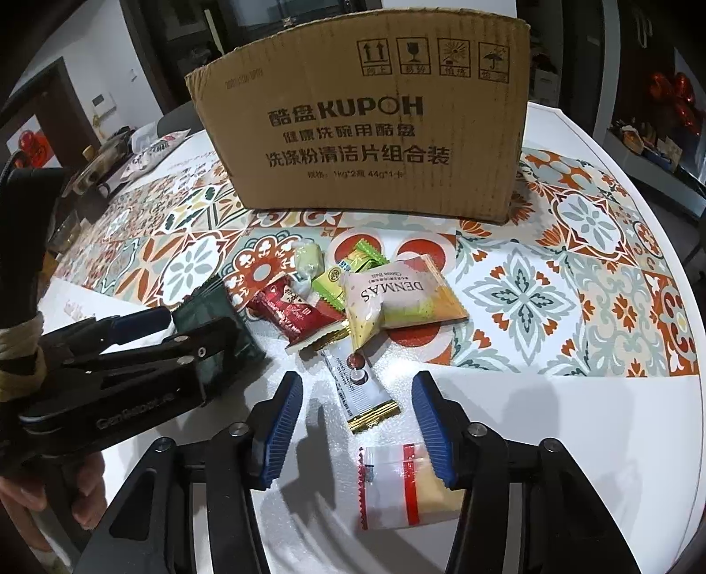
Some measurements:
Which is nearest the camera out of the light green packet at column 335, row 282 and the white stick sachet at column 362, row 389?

the white stick sachet

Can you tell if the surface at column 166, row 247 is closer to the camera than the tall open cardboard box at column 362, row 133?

no

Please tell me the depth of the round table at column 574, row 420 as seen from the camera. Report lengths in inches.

roughly 4in

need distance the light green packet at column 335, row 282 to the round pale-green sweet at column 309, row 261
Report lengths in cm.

roughly 3cm

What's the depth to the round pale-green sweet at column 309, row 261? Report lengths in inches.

roughly 7in

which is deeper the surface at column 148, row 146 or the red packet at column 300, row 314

the surface at column 148, row 146

